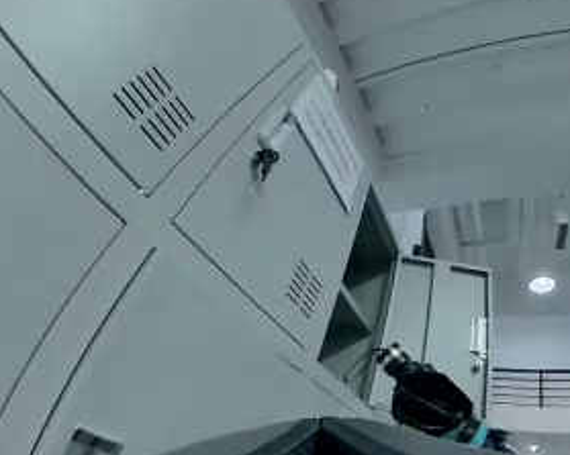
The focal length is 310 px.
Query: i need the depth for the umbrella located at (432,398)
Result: Around 322 mm
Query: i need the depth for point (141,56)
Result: Around 275 mm
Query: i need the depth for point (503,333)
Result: Around 5431 mm
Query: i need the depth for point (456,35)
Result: Around 1217 mm
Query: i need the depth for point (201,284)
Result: Around 292 mm
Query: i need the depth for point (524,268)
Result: Around 4725 mm
